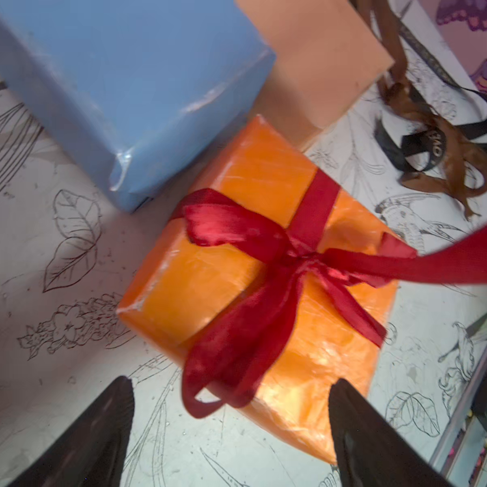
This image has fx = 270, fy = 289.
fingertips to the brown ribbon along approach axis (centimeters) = 28.0
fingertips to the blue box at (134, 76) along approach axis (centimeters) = 10.1
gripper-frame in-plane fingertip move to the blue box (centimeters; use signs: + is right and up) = -5.1, 9.4
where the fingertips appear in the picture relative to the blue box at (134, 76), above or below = below
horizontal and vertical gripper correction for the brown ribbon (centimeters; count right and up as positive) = 28.1, 2.5
